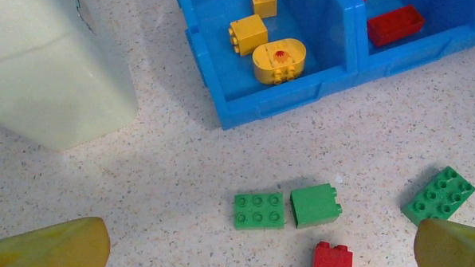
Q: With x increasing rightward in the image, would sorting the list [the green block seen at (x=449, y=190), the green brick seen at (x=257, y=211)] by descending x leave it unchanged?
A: yes
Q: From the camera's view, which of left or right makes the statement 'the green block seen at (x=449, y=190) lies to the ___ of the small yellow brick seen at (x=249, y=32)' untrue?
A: left
